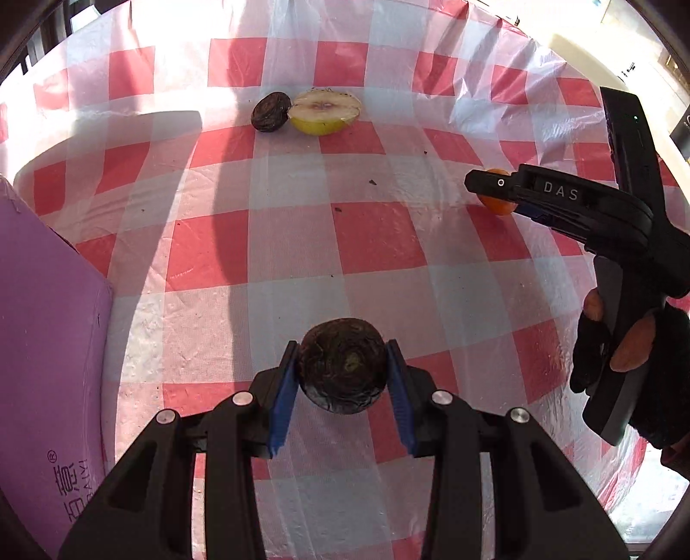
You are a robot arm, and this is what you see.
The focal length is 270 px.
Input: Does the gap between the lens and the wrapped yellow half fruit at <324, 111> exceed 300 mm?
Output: No.
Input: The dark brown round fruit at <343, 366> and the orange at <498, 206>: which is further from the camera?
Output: It would be the orange.
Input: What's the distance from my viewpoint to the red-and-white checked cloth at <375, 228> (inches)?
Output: Roughly 6.9 in.
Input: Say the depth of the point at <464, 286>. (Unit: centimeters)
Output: Depth: 16.8 cm.
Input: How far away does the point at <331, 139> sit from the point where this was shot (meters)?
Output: Its depth is about 0.210 m.
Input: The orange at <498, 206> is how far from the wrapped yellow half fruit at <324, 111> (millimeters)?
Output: Roughly 157 mm.
